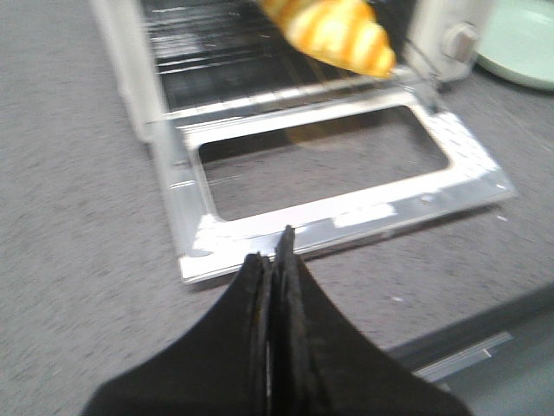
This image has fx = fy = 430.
### Give the fingertip-relative position of the bread, gripper frame. Use cm.
5.5 centimetres right / 7.0 centimetres up / 28.6 centimetres forward

